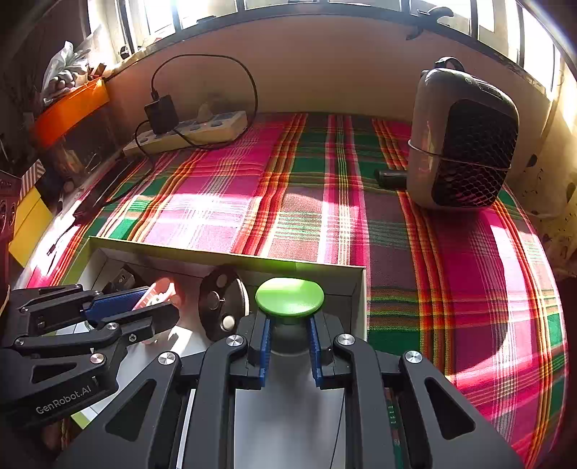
<question>Next: the spot at pixel (406, 296) or the spot at pixel (210, 424), which is closer to the camera? Use a full sentence.</question>
<answer>Looking at the spot at pixel (406, 296) and the spot at pixel (210, 424), what sits nearer the lens is the spot at pixel (210, 424).</answer>
<question>Find out if the spot at pixel (229, 375) is farther than 1 inch from the camera
Return a boolean.</question>
<answer>True</answer>
<question>Range to the spot at pixel (113, 356)? I need it in inches. Use a full sentence.</question>
<answer>The image puts the spot at pixel (113, 356) at a depth of 2.7 inches.</answer>
<question>How far would I have to move to get from the spot at pixel (210, 424) to the spot at pixel (407, 115) in a straight line? I need it in inches. Use a full sentence.</question>
<answer>The spot at pixel (407, 115) lies at a distance from the spot at pixel (210, 424) of about 18.3 inches.</answer>
